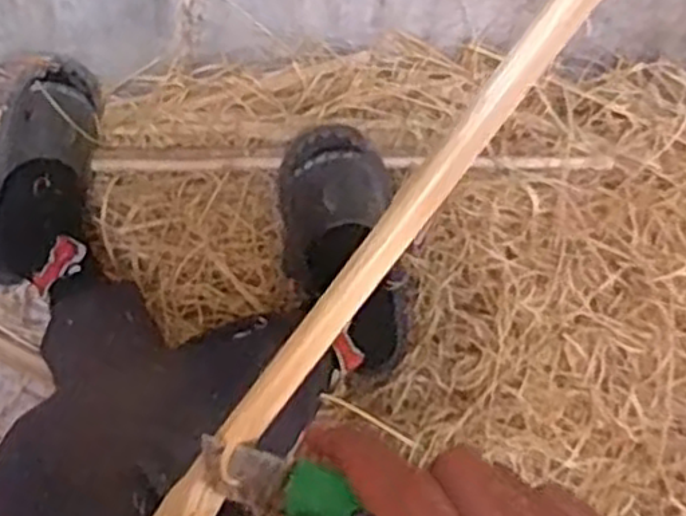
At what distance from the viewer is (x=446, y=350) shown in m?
1.017

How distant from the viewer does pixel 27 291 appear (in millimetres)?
1015

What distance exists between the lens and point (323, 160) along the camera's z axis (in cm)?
101.7

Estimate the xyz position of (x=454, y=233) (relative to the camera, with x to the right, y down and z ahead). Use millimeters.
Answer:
(122, -31, 1029)

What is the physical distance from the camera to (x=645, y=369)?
980 mm

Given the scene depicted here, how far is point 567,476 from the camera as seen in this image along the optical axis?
0.987 m

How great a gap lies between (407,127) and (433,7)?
0.146m

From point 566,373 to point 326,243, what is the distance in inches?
11.09

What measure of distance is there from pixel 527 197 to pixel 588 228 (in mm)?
79

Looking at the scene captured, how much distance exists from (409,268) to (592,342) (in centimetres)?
20.4

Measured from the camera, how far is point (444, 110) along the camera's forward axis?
1.039 meters

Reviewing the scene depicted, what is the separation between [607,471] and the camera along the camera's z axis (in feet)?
3.215

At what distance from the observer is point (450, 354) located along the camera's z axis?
101.4 centimetres

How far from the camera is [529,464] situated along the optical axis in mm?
950

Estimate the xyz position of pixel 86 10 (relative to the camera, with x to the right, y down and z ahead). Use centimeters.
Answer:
(-29.9, -29.0, 94.9)

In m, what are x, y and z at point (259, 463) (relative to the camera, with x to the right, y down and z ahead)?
(-0.029, 0.066, 0.289)
